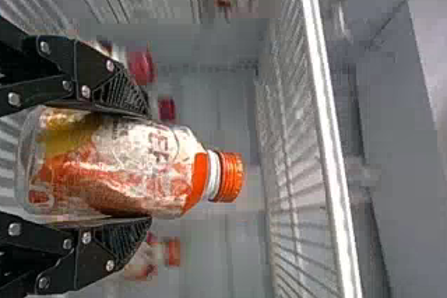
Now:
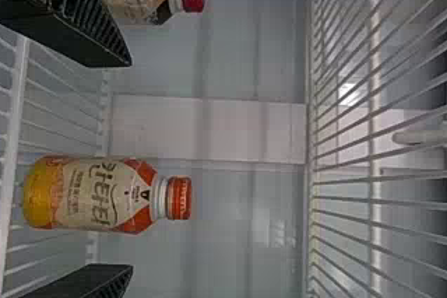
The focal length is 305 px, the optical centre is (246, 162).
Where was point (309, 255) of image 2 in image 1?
[275, 280]
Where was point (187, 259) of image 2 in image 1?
[183, 295]
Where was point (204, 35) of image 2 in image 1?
[178, 120]
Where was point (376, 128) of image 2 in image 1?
[292, 190]
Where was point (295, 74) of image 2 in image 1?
[250, 141]
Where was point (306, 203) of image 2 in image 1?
[269, 239]
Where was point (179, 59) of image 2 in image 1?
hidden
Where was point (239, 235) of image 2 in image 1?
[221, 271]
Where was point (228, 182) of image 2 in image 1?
[208, 230]
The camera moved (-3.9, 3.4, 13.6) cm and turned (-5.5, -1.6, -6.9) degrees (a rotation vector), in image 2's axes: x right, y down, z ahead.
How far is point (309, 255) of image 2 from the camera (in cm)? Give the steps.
Same point in image 1: (275, 280)
Lens distortion: small
With the camera's turn undone = (275, 280) rotated by (5.5, 1.6, 6.9) degrees = (270, 251)
Disparity in x = 270 − 309 = -39 px
Pixels from centre = 270 − 246 = 24 px
Depth = (focal length × move right − pixels from centre × move ahead) / disparity = (305 × (-3.9) − 24 × 13.6) / (-39) = (-1189.5 − 326.4) / (-39) = -1515.9 / (-39) = 38.9 cm
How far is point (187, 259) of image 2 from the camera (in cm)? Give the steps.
Same point in image 1: (183, 295)
Lens distortion: small
With the camera's turn undone = (183, 295) rotated by (5.5, 1.6, 6.9) degrees = (181, 253)
Disparity in x = 181 − 187 = -6 px, too small to triangulate
Estimated depth ≈ 40.8 cm
